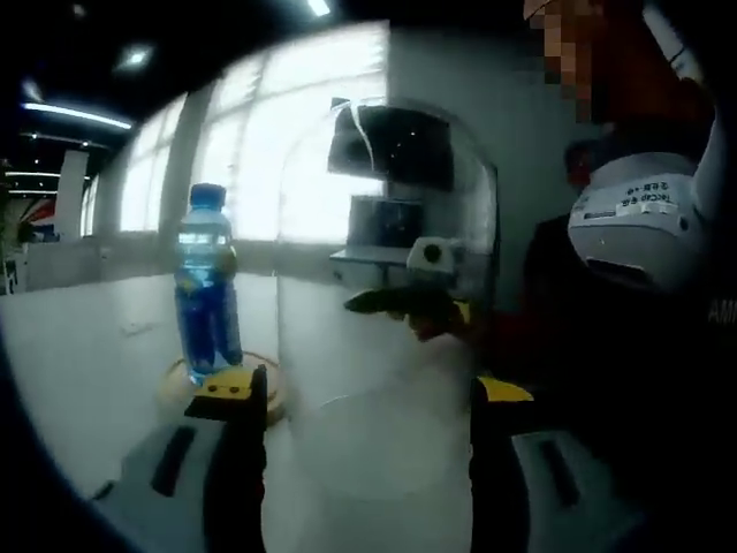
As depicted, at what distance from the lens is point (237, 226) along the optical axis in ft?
4.987

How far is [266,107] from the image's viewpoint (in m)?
1.416

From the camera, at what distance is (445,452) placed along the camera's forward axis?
6.53 inches

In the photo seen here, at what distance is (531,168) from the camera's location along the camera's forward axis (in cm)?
101.0

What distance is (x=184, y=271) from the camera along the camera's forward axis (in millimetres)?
172

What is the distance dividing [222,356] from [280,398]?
7.3cm

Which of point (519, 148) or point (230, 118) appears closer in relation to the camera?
point (519, 148)

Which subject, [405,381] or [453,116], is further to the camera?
[453,116]

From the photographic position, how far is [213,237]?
0.185 metres

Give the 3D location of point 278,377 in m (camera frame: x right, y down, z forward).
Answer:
(-0.114, 0.129, 0.253)

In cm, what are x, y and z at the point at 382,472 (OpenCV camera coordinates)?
(0.7, 16.3, 14.4)

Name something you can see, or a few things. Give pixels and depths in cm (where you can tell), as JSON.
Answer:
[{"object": "blue Mizone bottle", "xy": [207, 288], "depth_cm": 18.2}, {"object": "white table", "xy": [81, 346]}, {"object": "person", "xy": [645, 288]}, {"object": "clear glass dome cover", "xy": [386, 230]}]

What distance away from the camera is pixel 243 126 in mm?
1465

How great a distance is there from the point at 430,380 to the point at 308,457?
198mm

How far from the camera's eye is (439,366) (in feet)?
1.111

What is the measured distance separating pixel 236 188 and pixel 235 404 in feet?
6.010

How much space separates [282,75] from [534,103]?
5.949ft

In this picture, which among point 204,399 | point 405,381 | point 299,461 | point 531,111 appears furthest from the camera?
point 531,111
